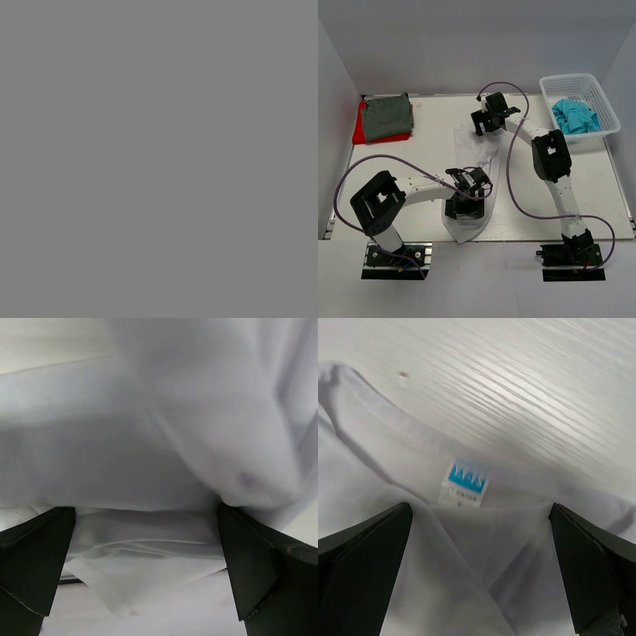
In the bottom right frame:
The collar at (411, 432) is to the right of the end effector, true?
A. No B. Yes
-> A
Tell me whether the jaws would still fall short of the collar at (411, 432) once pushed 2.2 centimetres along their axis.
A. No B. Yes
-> B
